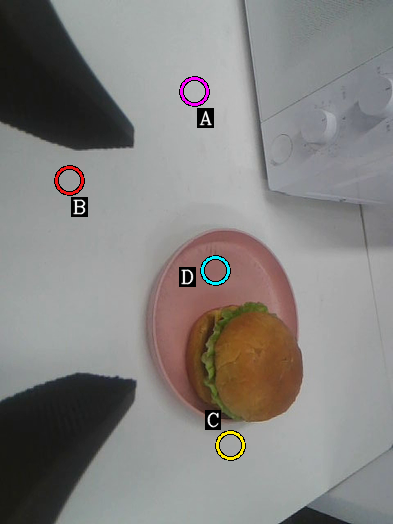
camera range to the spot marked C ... 18 in
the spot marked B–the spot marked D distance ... 7 in
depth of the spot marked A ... 19 in
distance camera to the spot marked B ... 15 in
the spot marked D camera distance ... 18 in
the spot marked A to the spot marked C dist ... 16 in
